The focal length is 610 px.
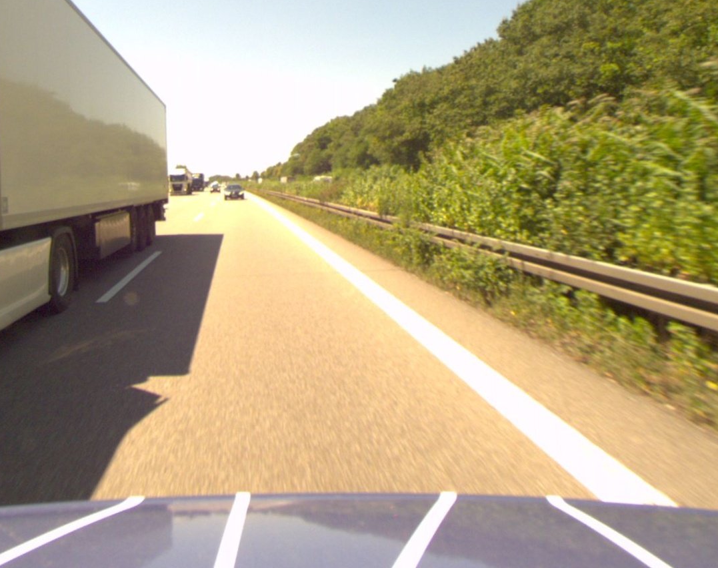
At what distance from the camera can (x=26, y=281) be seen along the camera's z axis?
5.70 metres

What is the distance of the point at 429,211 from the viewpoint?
10851mm

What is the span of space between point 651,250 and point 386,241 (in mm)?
6938

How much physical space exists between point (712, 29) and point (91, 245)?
38037 millimetres

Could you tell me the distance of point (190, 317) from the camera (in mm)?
7446

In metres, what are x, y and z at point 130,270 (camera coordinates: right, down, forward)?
(-4.48, -0.22, 11.29)

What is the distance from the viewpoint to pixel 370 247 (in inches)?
534

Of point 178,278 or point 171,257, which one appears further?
point 171,257

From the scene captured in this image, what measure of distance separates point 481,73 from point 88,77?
217 ft

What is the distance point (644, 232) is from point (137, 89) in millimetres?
10338

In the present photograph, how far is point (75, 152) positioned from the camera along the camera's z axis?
24.3 feet

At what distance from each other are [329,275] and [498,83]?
186 ft

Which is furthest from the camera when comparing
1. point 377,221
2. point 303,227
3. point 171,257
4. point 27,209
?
point 303,227

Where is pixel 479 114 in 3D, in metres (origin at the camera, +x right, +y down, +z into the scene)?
(13.47, -20.06, 72.91)

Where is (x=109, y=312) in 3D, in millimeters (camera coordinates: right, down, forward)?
(-3294, 398, 7633)

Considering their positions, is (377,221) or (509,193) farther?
(377,221)

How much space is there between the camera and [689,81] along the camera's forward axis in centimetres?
3696

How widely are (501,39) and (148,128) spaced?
64.9m

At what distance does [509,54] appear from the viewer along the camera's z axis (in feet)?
204

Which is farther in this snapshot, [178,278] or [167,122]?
[167,122]

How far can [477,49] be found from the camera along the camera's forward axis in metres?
78.5

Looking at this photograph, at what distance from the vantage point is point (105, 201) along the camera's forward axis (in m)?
9.23

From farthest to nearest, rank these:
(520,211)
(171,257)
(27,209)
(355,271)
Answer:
(171,257) > (355,271) > (520,211) > (27,209)
